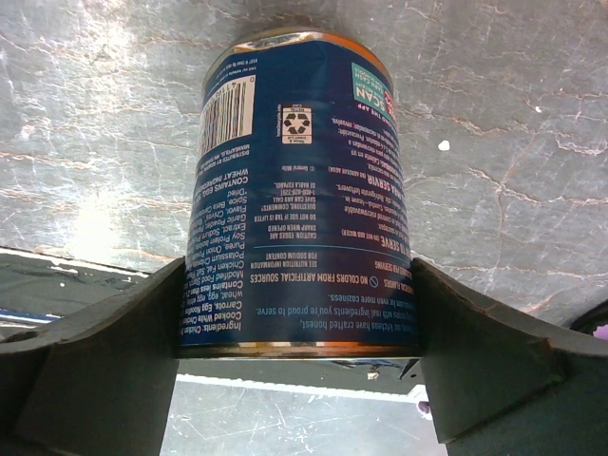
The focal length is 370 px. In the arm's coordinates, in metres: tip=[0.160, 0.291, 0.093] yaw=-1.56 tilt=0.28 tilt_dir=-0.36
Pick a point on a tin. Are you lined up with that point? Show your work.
Tin: pixel (298, 273)
Going straight down, the gripper lands at: (285, 173)
Offset right in the image ≈ -0.004 m
Offset up in the image ≈ 0.032 m (measured parallel to the ground, though from here the point appears below the landing spot)
Image right, in the arm's axes = (cos(yaw), sin(yaw)) = (cos(-1.56), sin(-1.56)) = (0.011, -1.000)
Image up, in the arm's axes = (-sin(yaw), cos(yaw)) = (1.000, 0.011)
Move = offset right · image right + offset up · image up = -0.004 · (0.011, -1.000) + 0.032 · (1.000, 0.011) = (0.032, 0.004) m
New position = tip + move = (0.160, 0.291) + (0.032, 0.004) = (0.192, 0.295) m
Distance to move = √(0.032² + 0.004²) = 0.032 m
Lined up (within 0.02 m)? 0.032 ≥ 0.02, so no
